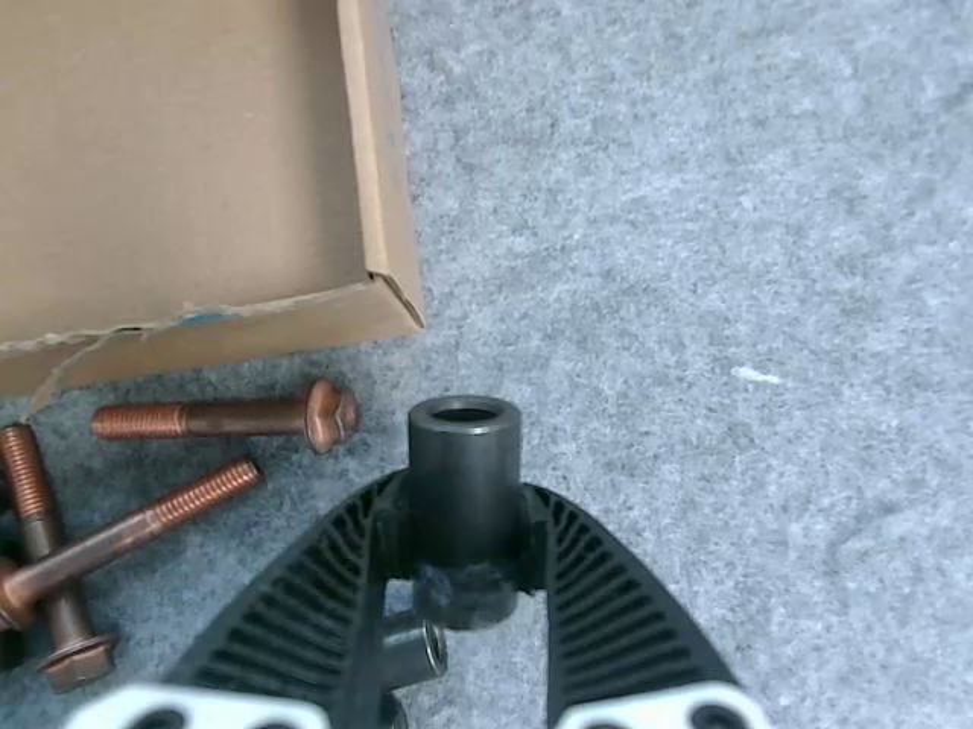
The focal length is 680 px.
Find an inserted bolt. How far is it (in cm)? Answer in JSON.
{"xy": [323, 416], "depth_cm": 18.3}
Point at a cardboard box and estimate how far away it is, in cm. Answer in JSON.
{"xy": [204, 190], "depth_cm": 21.2}
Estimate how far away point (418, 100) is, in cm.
21.4
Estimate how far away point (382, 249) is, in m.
0.150
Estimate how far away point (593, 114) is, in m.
0.210
